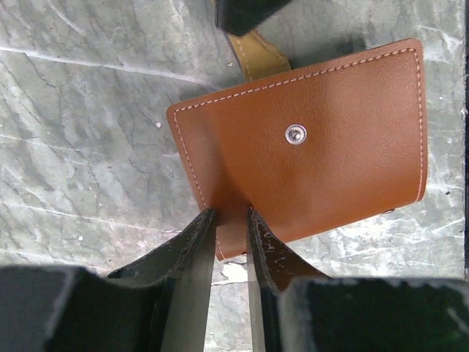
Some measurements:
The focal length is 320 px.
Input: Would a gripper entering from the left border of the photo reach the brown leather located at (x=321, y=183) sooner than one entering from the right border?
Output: No.
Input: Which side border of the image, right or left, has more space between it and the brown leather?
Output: Left.
